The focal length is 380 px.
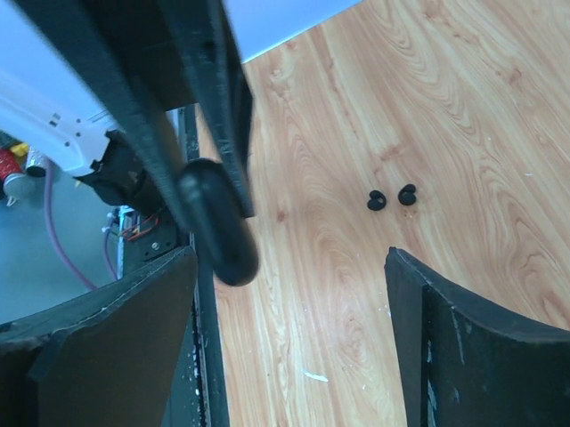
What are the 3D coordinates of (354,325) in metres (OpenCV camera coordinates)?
(0.078, 0.124, 0.423)

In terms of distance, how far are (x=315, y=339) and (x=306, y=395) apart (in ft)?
0.194

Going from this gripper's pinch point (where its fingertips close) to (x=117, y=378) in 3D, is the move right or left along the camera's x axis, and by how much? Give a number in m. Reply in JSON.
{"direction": "left", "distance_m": 0.039}

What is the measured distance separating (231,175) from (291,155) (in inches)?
15.41

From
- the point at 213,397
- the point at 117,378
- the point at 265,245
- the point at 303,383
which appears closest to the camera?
the point at 117,378

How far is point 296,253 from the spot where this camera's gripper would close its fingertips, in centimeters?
34.5

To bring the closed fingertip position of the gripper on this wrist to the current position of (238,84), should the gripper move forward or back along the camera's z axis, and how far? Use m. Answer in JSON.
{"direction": "forward", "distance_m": 0.051}

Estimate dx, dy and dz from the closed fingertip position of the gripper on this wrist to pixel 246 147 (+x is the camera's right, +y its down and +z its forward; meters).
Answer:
(-0.022, -0.054, 0.065)

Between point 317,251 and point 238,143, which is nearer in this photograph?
point 238,143

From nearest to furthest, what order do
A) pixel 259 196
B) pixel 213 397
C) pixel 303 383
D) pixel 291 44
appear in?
pixel 303 383
pixel 213 397
pixel 259 196
pixel 291 44

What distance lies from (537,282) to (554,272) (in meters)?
0.019

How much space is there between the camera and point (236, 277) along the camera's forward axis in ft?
0.599

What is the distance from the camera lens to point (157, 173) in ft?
0.602

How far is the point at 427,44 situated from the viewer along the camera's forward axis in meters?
0.551

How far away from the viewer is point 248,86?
0.221 metres

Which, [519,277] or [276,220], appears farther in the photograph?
[276,220]

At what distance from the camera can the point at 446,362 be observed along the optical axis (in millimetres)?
82

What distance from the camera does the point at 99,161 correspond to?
1.660 feet

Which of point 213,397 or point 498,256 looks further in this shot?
point 213,397

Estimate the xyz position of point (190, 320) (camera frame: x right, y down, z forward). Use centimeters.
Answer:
(-12.7, 14.4, 52.0)

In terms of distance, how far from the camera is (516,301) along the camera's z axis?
0.366 meters

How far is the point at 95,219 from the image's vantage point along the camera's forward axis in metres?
0.689

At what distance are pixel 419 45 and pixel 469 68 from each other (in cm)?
9.1

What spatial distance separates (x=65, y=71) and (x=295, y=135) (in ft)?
1.647

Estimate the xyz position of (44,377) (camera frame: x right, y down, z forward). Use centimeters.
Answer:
(-4.0, 2.7, 6.4)

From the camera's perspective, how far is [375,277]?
435mm

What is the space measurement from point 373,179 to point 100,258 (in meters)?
0.459
